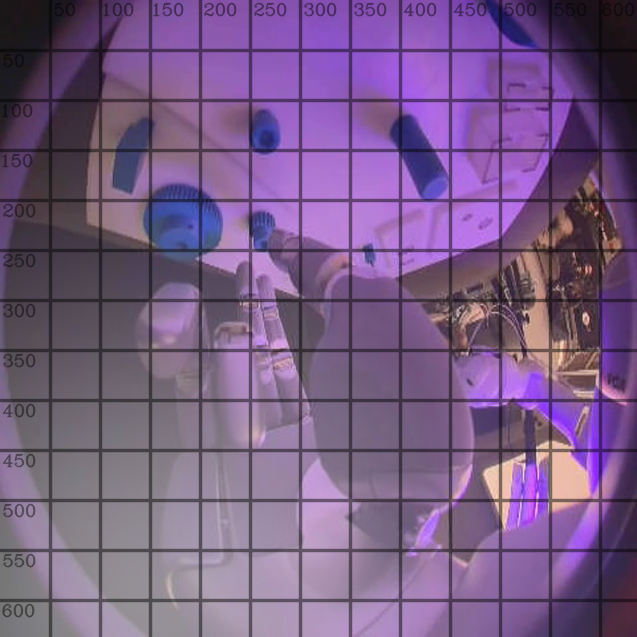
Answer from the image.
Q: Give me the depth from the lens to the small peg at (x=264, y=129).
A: 5.4 centimeters
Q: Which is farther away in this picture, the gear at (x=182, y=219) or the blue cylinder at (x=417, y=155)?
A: The gear
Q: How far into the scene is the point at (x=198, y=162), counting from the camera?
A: 7.5 centimeters
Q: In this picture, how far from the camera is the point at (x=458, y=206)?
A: 13.5 centimeters
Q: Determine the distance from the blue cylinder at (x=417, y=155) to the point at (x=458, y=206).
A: 13.0 centimeters
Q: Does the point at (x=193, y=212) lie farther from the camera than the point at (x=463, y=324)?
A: No
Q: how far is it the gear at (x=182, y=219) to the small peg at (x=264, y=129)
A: 7.7 centimeters
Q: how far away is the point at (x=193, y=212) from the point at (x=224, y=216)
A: 3.0 centimeters
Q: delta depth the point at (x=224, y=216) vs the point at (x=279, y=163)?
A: 3.7 centimeters
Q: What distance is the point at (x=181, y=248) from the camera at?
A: 10.9 centimeters
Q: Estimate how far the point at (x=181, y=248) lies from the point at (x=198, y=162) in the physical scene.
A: 5.6 centimeters
